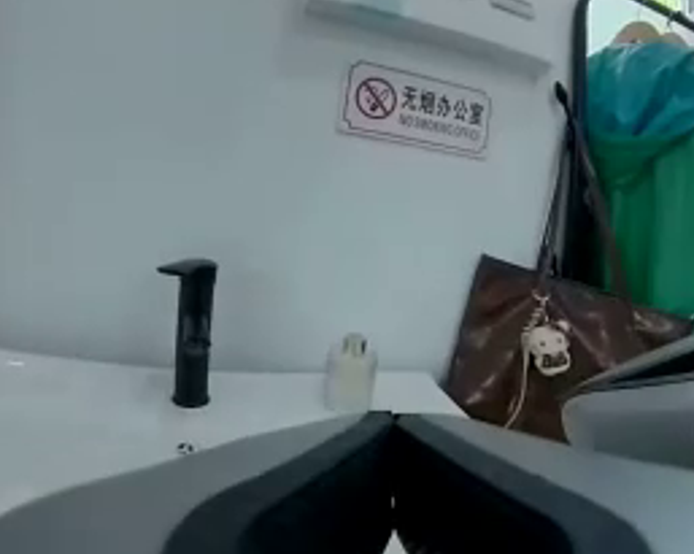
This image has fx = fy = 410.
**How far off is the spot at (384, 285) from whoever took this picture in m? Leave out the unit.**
0.620

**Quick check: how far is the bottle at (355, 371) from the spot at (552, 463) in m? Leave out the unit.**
0.447

